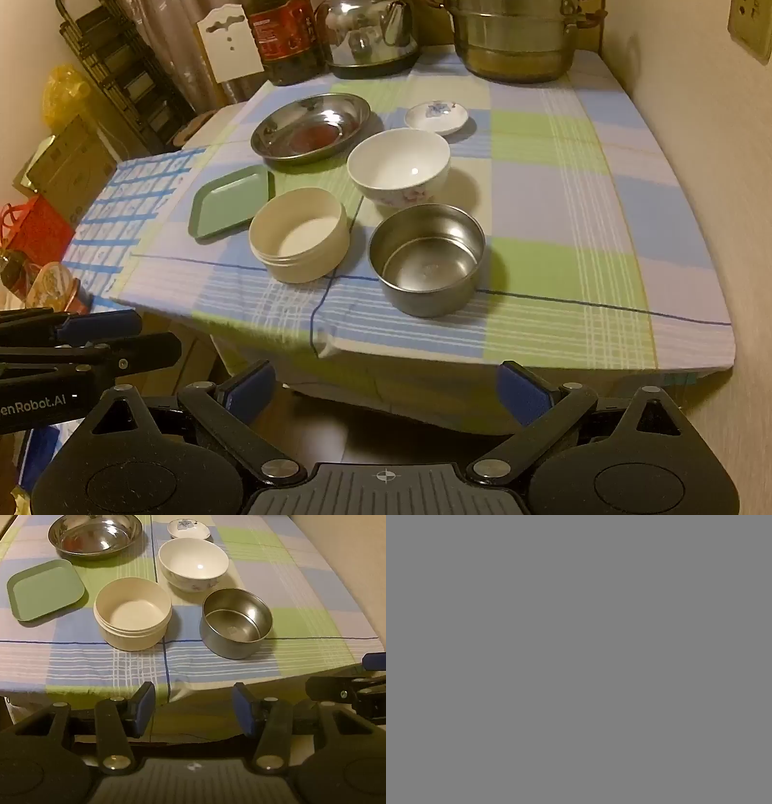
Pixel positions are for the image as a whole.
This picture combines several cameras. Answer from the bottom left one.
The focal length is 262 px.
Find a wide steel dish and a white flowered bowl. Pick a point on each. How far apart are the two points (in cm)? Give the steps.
Wide steel dish: pixel (95, 532), depth ≈ 55.5 cm
White flowered bowl: pixel (193, 563), depth ≈ 48.9 cm
Offset across the image ≈ 25.0 cm
Depth offset = 55.5 - 48.9 = 6.6 cm
Distance = √(offset across the image² + depth offset²) = √(25.0² + 6.6²) = 25.9 cm
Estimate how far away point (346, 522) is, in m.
0.57
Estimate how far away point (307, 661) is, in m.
0.42
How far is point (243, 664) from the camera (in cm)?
39.9
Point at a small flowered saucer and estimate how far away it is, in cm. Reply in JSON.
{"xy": [189, 529], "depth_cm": 62.5}
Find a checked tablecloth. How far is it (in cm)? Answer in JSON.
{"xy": [306, 598], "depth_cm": 53.1}
